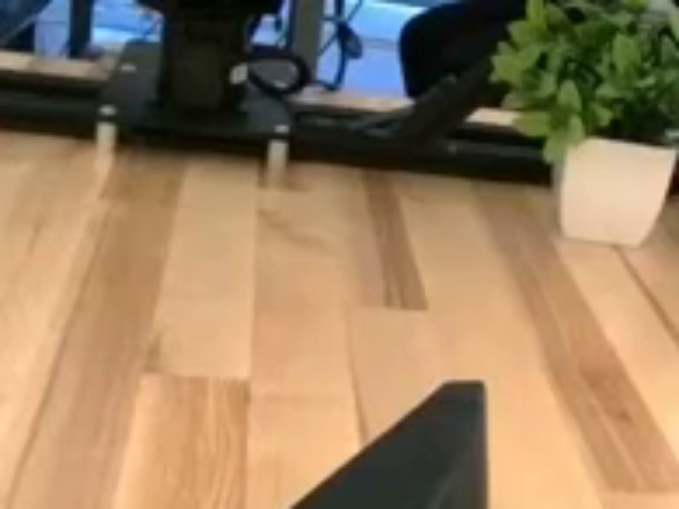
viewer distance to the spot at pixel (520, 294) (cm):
60.8
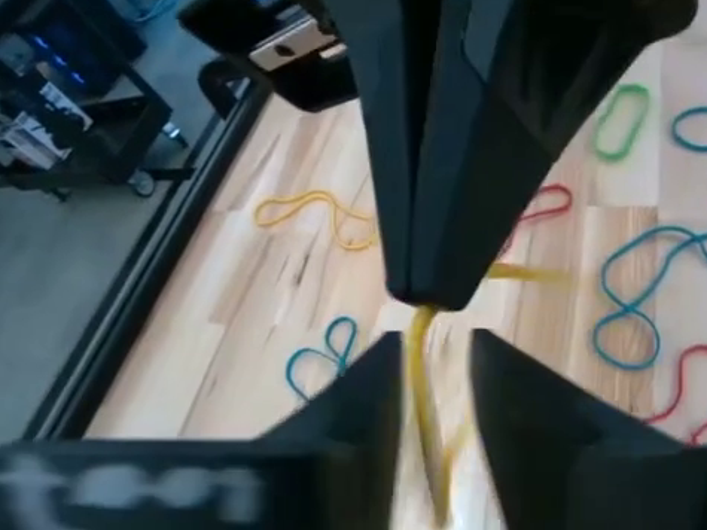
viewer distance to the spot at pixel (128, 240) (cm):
215.8
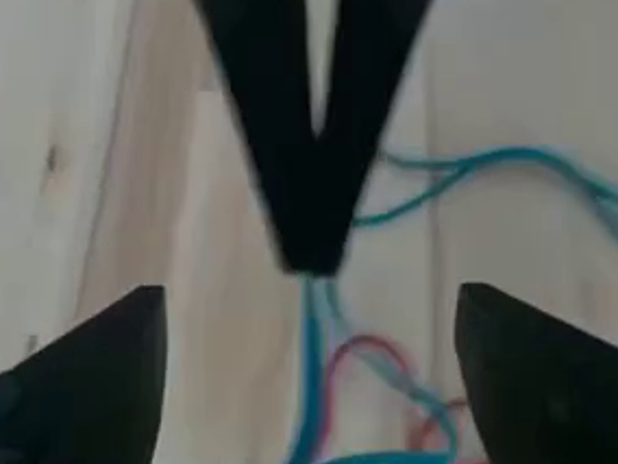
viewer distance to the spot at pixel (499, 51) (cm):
25.8
